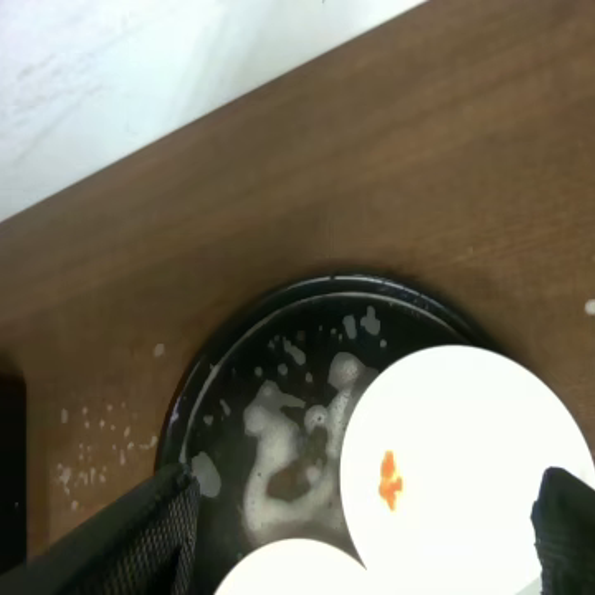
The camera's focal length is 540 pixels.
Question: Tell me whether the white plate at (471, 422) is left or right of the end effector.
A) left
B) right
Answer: B)

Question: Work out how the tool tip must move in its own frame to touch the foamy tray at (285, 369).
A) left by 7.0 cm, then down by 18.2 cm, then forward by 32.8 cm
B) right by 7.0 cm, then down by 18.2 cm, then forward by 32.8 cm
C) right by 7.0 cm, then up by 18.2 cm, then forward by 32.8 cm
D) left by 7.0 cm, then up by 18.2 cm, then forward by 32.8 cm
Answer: A)

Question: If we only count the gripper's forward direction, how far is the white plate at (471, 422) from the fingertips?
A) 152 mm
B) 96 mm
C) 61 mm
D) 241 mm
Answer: D)

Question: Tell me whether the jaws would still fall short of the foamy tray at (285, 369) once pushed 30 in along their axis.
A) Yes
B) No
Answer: B)

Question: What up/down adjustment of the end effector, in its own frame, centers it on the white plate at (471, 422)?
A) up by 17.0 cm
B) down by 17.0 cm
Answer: B)

